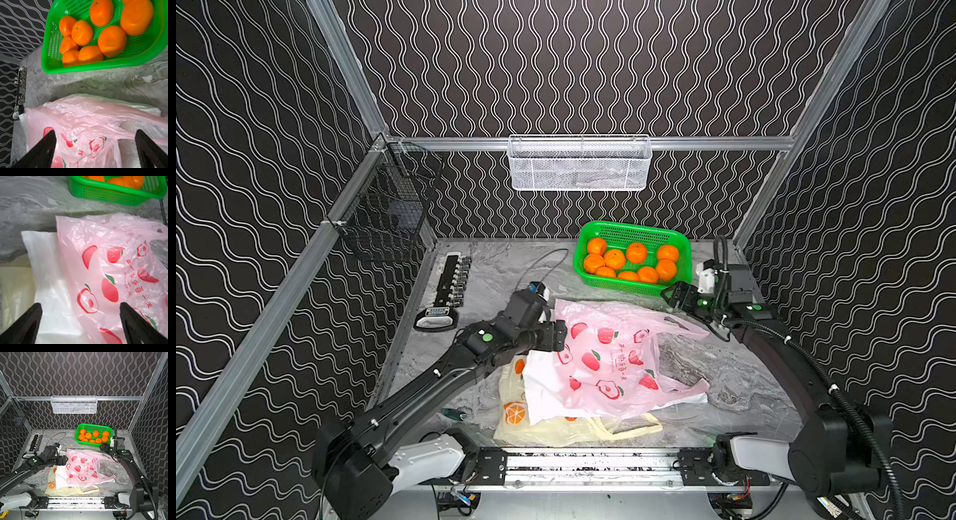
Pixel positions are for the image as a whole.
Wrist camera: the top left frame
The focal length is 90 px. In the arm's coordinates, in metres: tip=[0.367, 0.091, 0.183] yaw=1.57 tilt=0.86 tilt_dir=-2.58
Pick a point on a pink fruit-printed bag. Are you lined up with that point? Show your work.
Pink fruit-printed bag: pixel (82, 116)
Where the gripper would land if lowered vertically: (125, 122)
Offset right in the picture ≈ -0.096 m
Offset up in the picture ≈ 0.005 m
Picture right, in the arm's axes = (cos(yaw), sin(yaw)) = (cos(1.57), sin(1.57)) = (0.001, 1.000)
Picture up, in the arm's axes = (-sin(yaw), cos(yaw)) = (-1.000, 0.001)
Move = offset right × picture right + offset up × picture up = -0.096 × (0.001, 1.000) + 0.005 × (-1.000, 0.001) = (-0.005, -0.096) m
Goal = tip + move = (0.367, 0.091) + (-0.005, -0.096) = (0.362, -0.005) m
Distance to move = √((-0.005)² + (-0.096)²) = 0.096 m
Lined up (within 0.02 m)? 0.096 ≥ 0.02, so no
